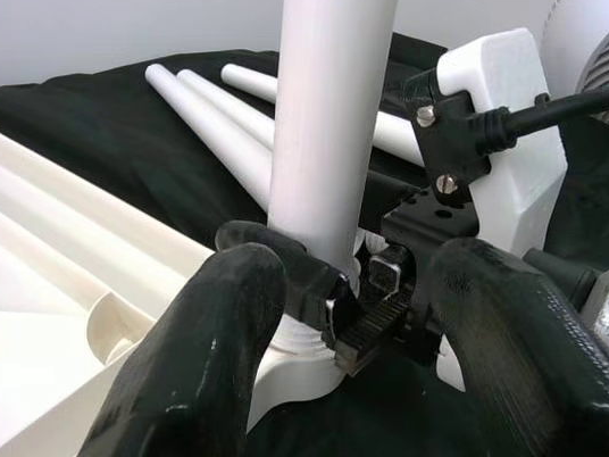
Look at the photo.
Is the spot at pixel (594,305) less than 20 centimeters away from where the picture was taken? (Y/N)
Y.
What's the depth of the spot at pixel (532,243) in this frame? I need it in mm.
159 millimeters.
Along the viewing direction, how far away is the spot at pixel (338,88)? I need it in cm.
15.1 centimeters.
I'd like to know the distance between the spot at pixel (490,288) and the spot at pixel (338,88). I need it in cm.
9.6 centimeters.
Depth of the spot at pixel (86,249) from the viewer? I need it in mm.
244 millimeters.
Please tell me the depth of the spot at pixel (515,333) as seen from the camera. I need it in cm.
6.6 centimeters.
